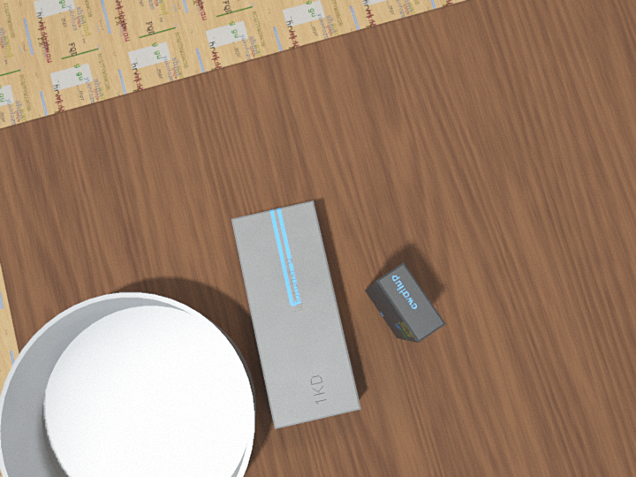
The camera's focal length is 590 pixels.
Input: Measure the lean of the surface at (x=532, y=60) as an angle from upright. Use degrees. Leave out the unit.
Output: 90
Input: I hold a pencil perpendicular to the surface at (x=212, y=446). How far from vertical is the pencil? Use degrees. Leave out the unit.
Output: 0
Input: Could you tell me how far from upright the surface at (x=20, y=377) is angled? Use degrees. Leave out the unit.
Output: 5
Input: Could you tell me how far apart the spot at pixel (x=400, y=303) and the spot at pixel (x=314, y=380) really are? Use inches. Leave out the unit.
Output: 2.6
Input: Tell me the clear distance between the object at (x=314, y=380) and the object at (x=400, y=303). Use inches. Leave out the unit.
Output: 0.6
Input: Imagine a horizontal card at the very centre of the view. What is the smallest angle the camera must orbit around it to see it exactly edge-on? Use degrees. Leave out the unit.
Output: 82
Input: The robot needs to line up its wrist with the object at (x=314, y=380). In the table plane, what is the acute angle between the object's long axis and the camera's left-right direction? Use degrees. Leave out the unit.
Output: 77
